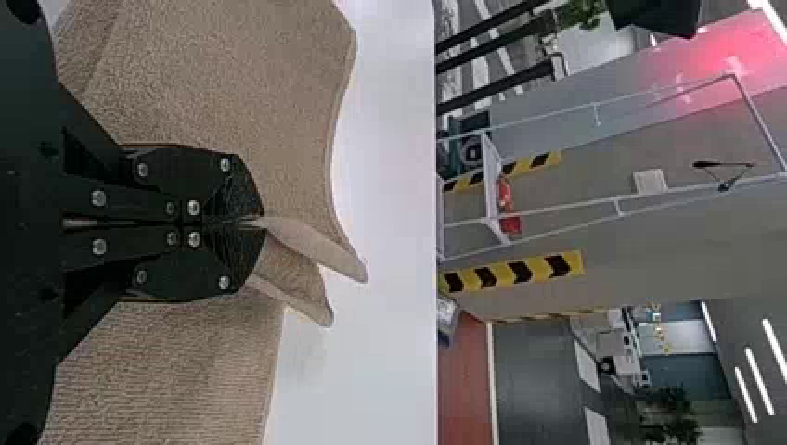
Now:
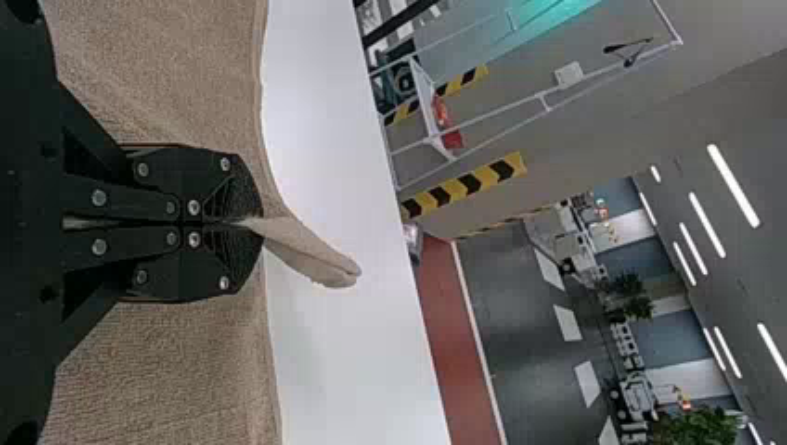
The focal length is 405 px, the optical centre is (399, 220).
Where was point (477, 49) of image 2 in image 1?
[554, 136]
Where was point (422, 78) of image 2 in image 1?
[490, 154]
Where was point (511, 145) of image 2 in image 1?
[573, 242]
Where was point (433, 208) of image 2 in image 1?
[476, 288]
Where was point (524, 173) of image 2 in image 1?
[581, 274]
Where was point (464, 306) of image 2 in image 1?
[488, 396]
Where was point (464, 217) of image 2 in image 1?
[507, 305]
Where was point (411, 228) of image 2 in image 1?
[447, 305]
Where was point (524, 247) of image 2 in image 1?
[564, 337]
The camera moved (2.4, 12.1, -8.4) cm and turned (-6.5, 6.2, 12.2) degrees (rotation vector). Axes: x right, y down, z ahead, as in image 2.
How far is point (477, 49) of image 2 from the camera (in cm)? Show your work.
Match in image 1: (554, 136)
Lens distortion: small
Without the rotation = (554, 136) rotated by (6.5, -6.2, -12.2) degrees = (484, 64)
Shift in y = 64 - 49 = 15 px
Pixels from centre = 64 - 220 = -156 px
Depth = (focal length * move down - pixels from centre * move ahead) / shift = (405 * 12.1 - (-156) * (-8.4)) / 15 = (4900.5 - 1310.4) / 15 = 3590.1 / 15 = 239.3 cm
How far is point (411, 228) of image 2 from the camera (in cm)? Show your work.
Match in image 1: (447, 305)
Lens distortion: small
Without the rotation = (447, 305) rotated by (6.5, -6.2, -12.2) degrees = (414, 251)
Shift in y = 251 - 228 = 23 px
Pixels from centre = 251 - 220 = 31 px
Depth = (focal length * move down - pixels from centre * move ahead) / shift = (405 * 12.1 - 31 * (-8.4)) / 23 = (4900.5 - (-260.4)) / 23 = 5160.9 / 23 = 224.4 cm
